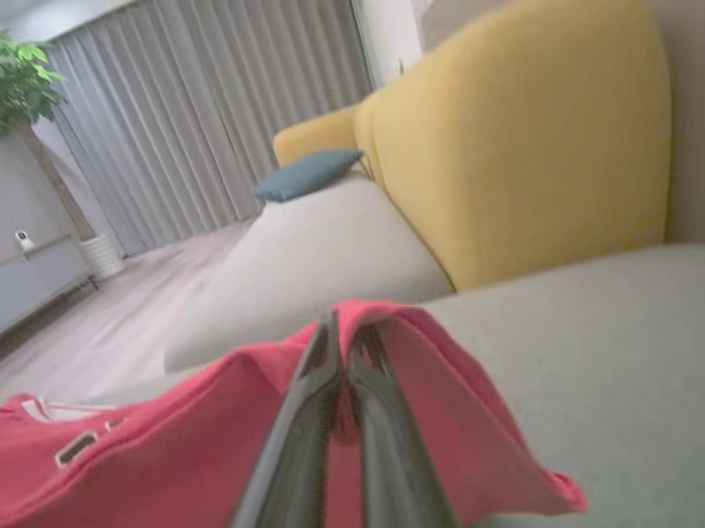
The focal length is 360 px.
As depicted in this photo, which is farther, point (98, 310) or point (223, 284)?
point (98, 310)

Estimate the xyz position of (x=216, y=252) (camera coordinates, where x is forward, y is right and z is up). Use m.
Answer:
(2.790, -1.055, 0.086)

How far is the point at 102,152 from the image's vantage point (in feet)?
11.65

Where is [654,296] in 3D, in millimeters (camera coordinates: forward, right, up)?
(344, 286, -31)

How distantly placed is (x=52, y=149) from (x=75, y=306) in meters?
1.70

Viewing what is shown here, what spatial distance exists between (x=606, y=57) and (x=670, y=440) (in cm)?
45.2

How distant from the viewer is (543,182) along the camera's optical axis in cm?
50.3

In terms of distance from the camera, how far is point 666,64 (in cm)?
46.7

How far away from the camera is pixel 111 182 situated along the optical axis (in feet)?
11.96

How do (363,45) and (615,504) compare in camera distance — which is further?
(363,45)

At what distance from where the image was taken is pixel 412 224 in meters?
0.92

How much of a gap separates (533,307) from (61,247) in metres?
3.26

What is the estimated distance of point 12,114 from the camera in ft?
9.02

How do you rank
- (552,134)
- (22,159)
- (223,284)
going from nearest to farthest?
(552,134) < (223,284) < (22,159)

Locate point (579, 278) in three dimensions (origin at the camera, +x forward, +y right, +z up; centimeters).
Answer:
(41.9, 25.9, -1.7)

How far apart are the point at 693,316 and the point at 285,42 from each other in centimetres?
372.4

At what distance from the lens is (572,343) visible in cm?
31.1

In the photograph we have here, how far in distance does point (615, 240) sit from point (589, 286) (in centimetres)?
20.0

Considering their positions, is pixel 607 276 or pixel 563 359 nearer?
pixel 563 359

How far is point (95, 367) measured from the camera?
1.49 meters

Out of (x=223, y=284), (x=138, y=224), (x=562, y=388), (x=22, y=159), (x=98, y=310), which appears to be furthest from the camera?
(x=138, y=224)

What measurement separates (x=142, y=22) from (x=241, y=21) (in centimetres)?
88.9

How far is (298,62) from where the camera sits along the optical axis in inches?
132.94
